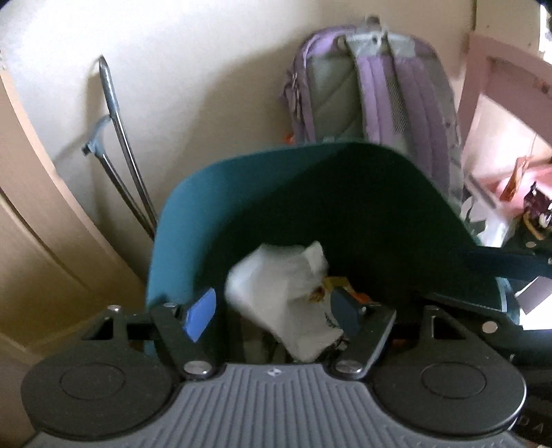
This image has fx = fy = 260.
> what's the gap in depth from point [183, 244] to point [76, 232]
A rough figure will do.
approx. 22 centimeters
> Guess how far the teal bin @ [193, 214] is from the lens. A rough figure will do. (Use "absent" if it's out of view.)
approx. 23 centimeters
